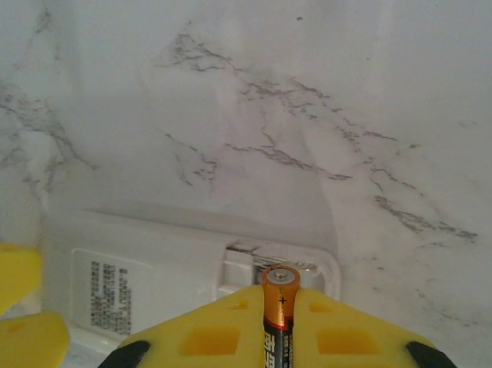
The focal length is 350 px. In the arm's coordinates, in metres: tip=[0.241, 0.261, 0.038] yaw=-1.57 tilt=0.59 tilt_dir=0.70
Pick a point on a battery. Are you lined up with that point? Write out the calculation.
Battery: pixel (280, 279)
Going straight down, the gripper lands at: (310, 280)
Offset right in the image ≈ 0.002 m
Offset up in the image ≈ 0.008 m
Image right, in the arm's axes = (cos(yaw), sin(yaw)) = (cos(-1.57), sin(-1.57)) = (0.001, -1.000)
Image up, in the arm's axes = (-sin(yaw), cos(yaw)) = (1.000, 0.001)
Move = offset right * image right + offset up * image up = 0.002 * (0.001, -1.000) + 0.008 * (1.000, 0.001) = (0.008, -0.002) m
Goal = tip + move = (0.241, 0.261) + (0.008, -0.002) = (0.249, 0.259) m
Length of the move = sqrt(0.008^2 + (-0.002)^2) = 0.008 m
Lined up (within 0.02 m)? 0.008 < 0.02, so yes
